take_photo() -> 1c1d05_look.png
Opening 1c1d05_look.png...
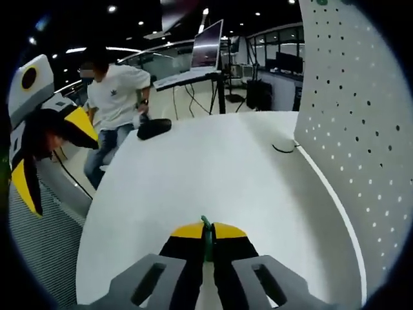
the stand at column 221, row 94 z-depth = 657 mm
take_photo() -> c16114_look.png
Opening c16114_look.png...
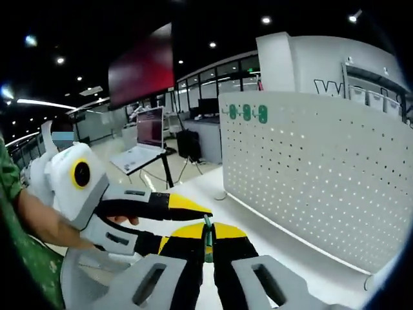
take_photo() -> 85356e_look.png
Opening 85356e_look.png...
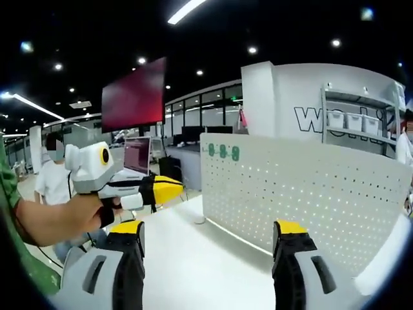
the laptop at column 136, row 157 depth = 799 mm
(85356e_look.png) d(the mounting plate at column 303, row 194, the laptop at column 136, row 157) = 885 mm
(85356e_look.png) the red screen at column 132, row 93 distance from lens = 603 mm
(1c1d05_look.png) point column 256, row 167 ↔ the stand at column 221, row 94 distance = 563 mm
